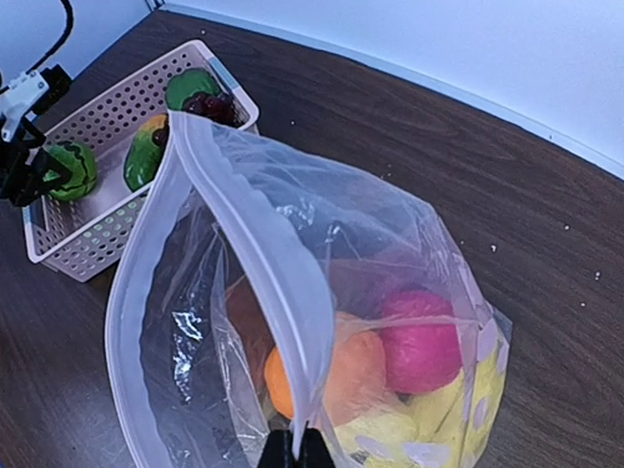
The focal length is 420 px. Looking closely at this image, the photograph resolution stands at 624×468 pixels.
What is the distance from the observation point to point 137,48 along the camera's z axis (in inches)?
27.01

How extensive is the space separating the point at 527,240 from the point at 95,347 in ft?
1.53

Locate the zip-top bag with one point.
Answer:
[177, 337]

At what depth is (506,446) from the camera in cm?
30.1

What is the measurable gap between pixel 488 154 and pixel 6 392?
639 mm

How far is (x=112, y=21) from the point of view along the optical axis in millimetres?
736

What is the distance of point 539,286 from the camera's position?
0.36 meters

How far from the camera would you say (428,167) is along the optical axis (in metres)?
0.44

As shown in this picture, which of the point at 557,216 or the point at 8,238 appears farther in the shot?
the point at 8,238

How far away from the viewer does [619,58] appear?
31.9 centimetres

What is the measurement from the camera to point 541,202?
39.9 centimetres

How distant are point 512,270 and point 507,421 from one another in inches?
5.54

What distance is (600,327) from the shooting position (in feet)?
1.07

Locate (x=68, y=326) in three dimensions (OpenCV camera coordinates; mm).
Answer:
(-284, 110, 431)

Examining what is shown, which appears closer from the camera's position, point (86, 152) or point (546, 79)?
point (546, 79)

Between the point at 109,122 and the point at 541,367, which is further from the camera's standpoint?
the point at 109,122

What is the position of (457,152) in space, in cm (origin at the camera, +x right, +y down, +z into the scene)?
(16.2, -8.9, 44.6)

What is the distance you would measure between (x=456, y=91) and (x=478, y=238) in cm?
21.1
